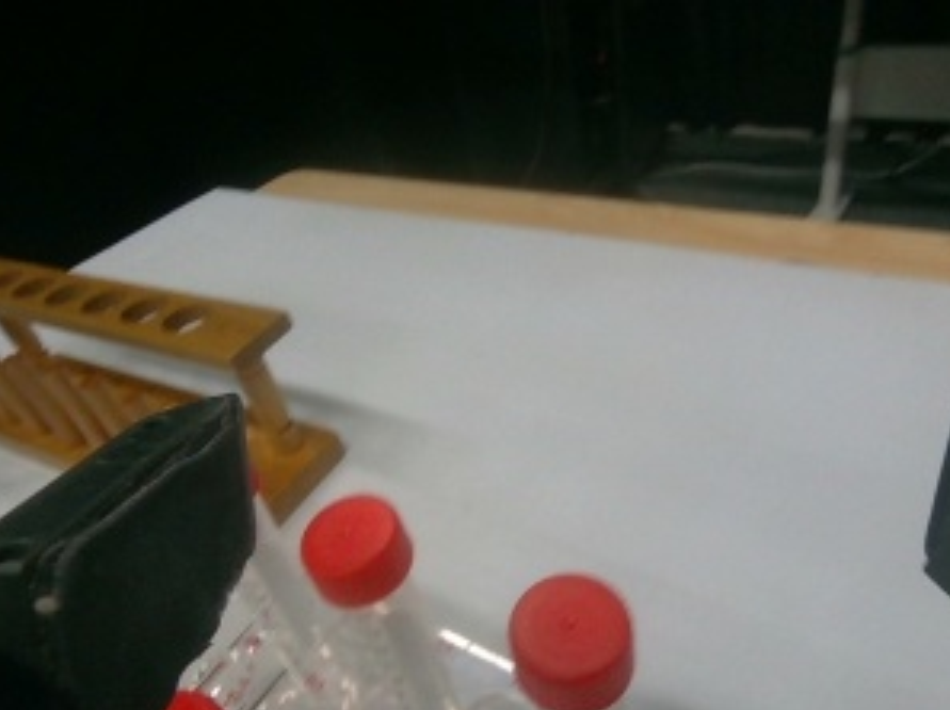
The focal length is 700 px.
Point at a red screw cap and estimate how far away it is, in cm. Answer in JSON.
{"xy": [570, 618], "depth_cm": 11.5}
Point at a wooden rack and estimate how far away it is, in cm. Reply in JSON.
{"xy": [59, 404], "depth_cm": 34.7}
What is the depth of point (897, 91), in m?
1.500
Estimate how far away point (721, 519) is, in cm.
28.4
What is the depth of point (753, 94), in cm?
207.5
